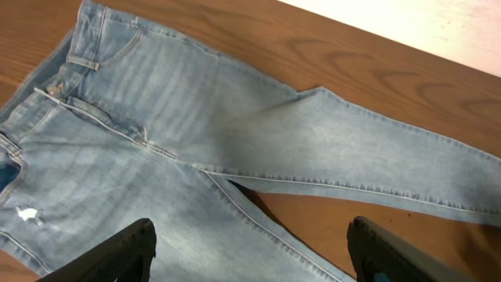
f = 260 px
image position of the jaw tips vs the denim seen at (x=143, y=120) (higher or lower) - Lower.
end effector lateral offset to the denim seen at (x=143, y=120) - 18.2 cm left.
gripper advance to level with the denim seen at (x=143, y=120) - 32.4 cm.
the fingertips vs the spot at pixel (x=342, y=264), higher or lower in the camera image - Higher.
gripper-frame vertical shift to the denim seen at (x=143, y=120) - 8.2 cm down.
